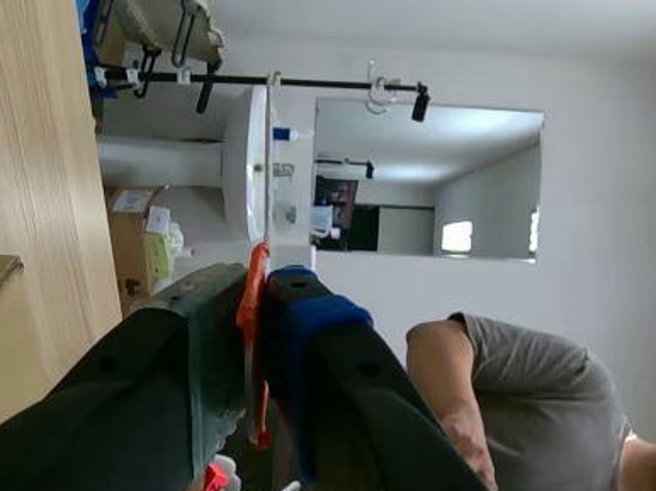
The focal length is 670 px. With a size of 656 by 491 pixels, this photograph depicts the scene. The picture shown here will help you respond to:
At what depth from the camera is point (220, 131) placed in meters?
2.410

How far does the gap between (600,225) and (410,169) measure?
0.766 m

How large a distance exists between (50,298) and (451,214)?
2386 mm

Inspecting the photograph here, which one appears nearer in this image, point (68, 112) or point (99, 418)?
point (99, 418)

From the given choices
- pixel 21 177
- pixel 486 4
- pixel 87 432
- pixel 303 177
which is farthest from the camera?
pixel 303 177

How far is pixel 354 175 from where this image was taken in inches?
105.35

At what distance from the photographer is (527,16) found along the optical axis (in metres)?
2.179

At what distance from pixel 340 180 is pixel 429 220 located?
401 millimetres

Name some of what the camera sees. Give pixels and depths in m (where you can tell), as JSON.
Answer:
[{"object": "handle", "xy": [254, 311]}, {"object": "person", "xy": [568, 425], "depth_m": 1.024}]

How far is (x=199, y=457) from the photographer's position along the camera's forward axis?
0.343ft

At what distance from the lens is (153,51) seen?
7.224 ft

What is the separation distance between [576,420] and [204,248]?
1.601 m

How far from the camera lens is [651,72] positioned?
8.314ft

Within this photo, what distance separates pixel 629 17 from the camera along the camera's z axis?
7.063 ft

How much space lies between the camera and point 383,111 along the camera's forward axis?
259.8 centimetres

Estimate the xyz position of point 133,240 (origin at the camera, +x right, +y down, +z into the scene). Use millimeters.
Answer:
(-606, -15, 2066)

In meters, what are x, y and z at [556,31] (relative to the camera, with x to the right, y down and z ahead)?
(0.779, -0.730, 2.289)

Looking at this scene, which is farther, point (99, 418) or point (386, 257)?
point (386, 257)
